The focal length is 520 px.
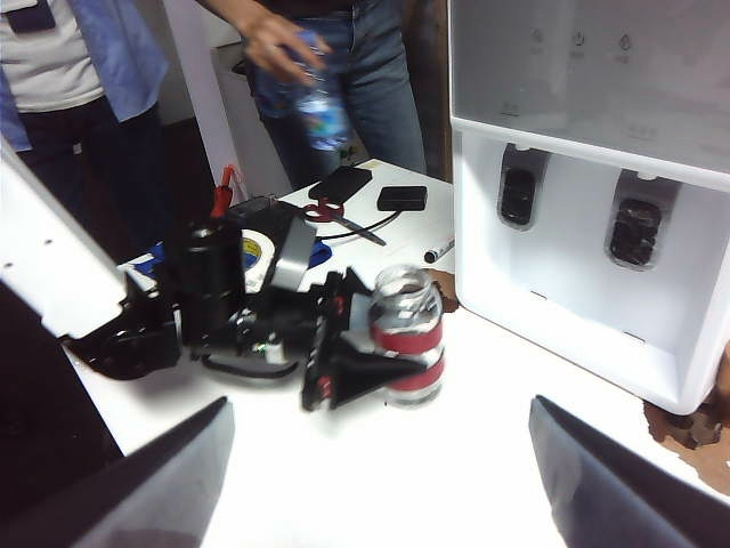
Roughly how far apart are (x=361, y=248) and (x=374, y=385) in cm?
34.2

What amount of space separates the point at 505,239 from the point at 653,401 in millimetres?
202

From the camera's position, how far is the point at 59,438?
4.823ft

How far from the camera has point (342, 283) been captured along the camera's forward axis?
46.9 centimetres

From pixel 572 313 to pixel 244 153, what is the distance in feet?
5.767

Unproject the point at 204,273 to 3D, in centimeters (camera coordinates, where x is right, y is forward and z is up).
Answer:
(-12.8, 39.8, -0.1)

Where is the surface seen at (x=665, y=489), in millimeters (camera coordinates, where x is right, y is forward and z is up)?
(39, 70, -29)

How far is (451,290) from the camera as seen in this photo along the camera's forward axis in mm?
626

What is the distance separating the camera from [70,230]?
405mm

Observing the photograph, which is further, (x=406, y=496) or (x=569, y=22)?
(x=406, y=496)

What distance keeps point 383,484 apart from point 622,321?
271mm

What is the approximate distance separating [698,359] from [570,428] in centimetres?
38.5

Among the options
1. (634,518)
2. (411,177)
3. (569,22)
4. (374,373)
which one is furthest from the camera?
(411,177)

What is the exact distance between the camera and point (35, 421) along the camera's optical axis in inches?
60.56

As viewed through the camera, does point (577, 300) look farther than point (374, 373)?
Yes

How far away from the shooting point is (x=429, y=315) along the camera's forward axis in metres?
0.408

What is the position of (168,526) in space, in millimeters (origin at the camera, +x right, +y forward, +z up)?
(-30, 77, -38)

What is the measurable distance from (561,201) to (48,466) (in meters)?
1.514

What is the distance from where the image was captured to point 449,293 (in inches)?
24.38

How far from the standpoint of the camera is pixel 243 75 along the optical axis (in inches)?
71.74

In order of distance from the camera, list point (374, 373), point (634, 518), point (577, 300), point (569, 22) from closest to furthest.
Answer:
point (634, 518)
point (569, 22)
point (374, 373)
point (577, 300)

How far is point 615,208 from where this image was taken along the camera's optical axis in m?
0.401

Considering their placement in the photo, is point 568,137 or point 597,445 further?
point 568,137
